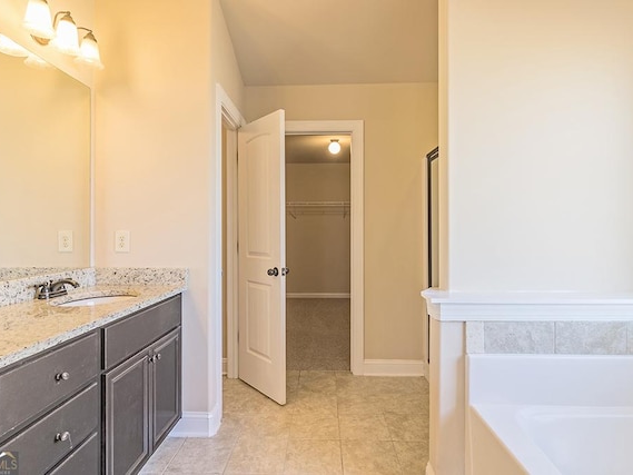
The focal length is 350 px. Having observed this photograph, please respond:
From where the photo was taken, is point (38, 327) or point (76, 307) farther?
point (76, 307)

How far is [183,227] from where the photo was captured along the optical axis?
2045mm

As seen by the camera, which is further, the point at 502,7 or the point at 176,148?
the point at 176,148

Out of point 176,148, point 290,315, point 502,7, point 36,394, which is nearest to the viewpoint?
point 36,394

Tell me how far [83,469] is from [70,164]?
60.1 inches

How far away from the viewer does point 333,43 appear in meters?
2.60

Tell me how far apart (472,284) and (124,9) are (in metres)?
2.48

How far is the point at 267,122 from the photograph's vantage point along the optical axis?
253cm

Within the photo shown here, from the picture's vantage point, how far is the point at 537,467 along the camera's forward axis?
1081 mm

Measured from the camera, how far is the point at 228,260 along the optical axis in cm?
286

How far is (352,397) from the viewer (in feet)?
8.39

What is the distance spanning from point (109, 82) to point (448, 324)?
230cm

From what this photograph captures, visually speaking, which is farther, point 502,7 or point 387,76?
point 387,76

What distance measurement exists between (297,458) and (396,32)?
281cm

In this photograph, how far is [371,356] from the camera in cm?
299

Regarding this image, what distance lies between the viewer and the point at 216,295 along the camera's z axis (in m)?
2.13

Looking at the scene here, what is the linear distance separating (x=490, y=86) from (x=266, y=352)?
2156 millimetres

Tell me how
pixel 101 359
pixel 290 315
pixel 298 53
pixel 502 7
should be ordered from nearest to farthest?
1. pixel 101 359
2. pixel 502 7
3. pixel 298 53
4. pixel 290 315

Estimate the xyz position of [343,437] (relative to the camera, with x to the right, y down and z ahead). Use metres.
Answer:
(0.15, 1.17, 2.04)

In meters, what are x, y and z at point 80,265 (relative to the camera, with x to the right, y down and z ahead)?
(-1.35, 0.16, 1.95)

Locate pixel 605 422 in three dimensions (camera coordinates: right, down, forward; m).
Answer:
(1.14, 0.73, 1.42)

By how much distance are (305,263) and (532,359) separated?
5.16 m

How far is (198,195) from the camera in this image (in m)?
2.04
